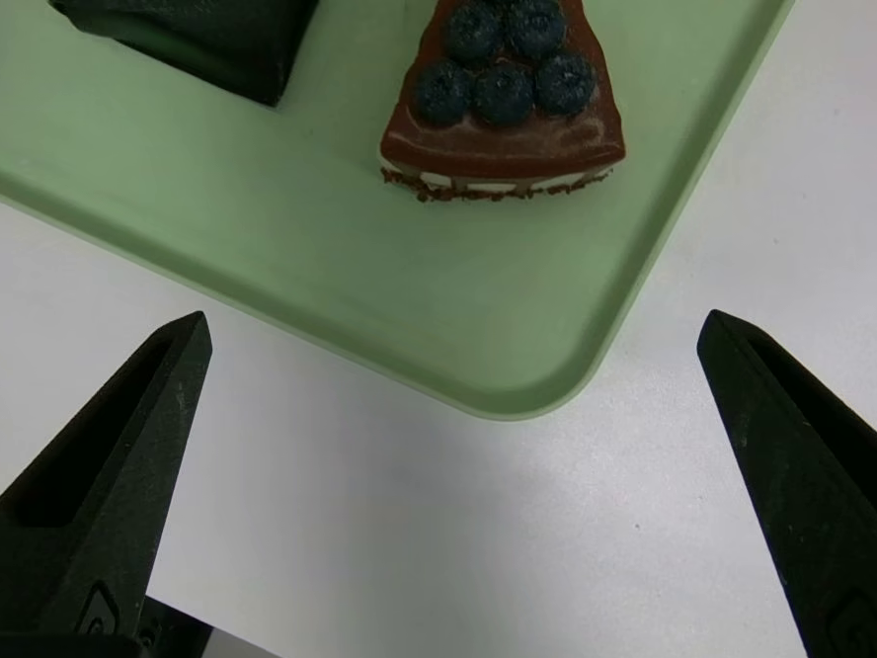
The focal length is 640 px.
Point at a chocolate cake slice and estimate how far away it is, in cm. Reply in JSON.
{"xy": [504, 124], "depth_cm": 17.6}
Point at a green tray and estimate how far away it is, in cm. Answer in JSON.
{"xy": [468, 294], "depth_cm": 23.3}
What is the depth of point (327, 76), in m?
0.22
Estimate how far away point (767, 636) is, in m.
0.25
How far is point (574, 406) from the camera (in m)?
0.24
